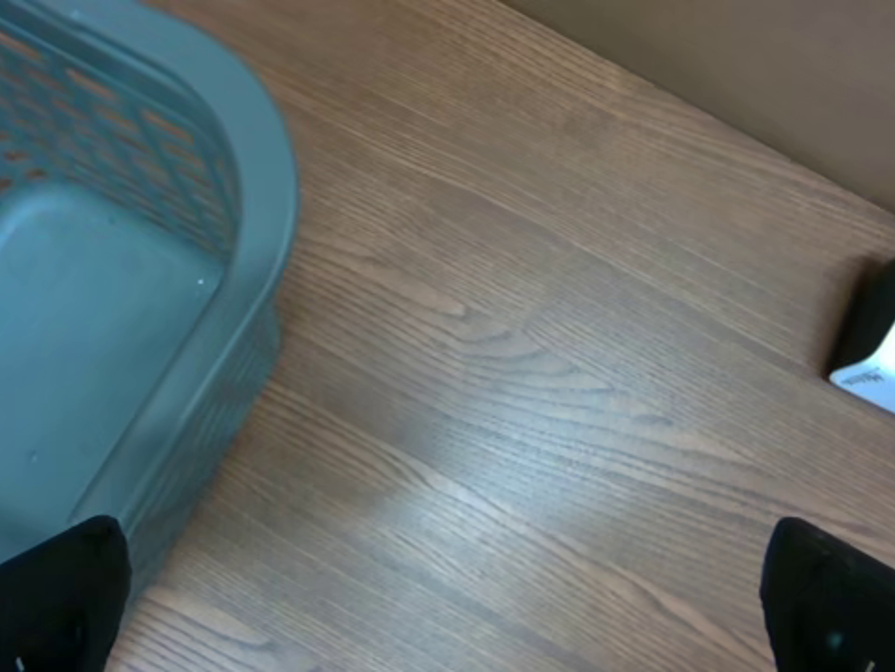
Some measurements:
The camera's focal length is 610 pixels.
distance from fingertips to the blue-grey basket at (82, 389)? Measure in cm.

About 42.4 cm.

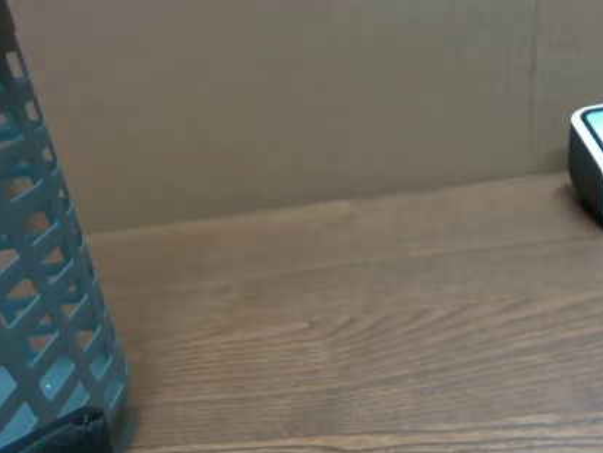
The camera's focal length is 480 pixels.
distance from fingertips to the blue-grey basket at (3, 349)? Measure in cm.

About 18.7 cm.

